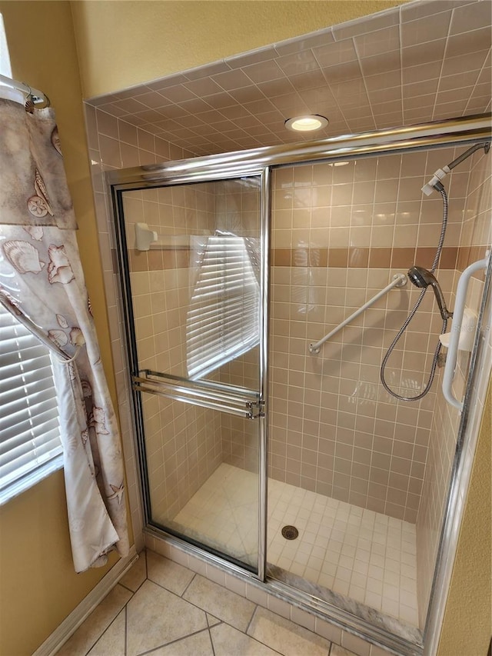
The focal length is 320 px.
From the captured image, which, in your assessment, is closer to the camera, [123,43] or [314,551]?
[123,43]

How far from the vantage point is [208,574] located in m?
1.59

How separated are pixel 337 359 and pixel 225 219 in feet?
3.48

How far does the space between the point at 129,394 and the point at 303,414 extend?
1.11 meters

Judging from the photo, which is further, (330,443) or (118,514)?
(330,443)

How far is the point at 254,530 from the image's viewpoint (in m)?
1.53

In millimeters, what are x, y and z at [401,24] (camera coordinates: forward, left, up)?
(813, -401, 780)

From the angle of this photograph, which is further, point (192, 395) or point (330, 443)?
point (330, 443)

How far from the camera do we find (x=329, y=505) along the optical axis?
2.08 metres

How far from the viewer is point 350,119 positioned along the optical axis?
1.41m

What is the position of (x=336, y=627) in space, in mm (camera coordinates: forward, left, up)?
(1314, -376, -1248)

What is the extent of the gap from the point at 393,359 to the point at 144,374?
4.44 feet

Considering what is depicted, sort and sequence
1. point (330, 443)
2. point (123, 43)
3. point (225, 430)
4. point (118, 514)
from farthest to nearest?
point (330, 443), point (225, 430), point (118, 514), point (123, 43)

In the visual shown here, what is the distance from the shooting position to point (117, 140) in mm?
1366

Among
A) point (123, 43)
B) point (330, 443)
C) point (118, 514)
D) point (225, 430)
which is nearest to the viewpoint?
point (123, 43)

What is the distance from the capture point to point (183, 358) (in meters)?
1.67

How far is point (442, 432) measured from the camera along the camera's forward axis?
4.63 ft

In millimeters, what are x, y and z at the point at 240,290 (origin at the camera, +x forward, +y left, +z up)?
(1523, 28, 182)

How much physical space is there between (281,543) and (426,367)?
1.27 metres

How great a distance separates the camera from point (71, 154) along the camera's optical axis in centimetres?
120

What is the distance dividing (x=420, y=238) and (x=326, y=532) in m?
1.74

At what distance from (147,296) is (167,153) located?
2.54 feet

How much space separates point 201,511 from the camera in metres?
1.80
